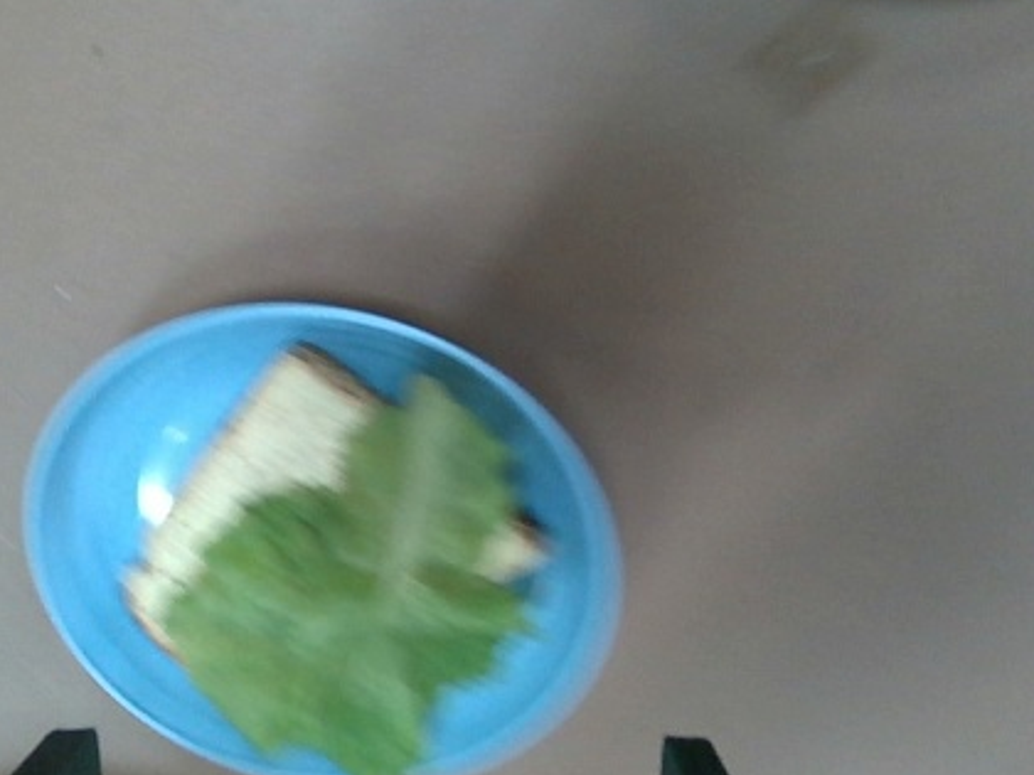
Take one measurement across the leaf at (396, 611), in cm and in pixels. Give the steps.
Physical size ≈ 9.7 cm
Edges: (274, 496), (470, 680)
Apparent size = √((470 − 274)² + (680 − 496)²) = 269 px
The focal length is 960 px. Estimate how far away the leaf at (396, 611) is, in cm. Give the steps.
Distance = focal length × physical size / apparent size = 960 × 9.7 / 269 = 34.6 cm
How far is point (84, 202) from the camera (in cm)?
29.5
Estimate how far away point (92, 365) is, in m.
0.321
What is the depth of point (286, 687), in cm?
33.8
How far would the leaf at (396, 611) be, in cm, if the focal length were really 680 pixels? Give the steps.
Distance = focal length × physical size / apparent size = 680 × 9.7 / 269 = 24.5 cm
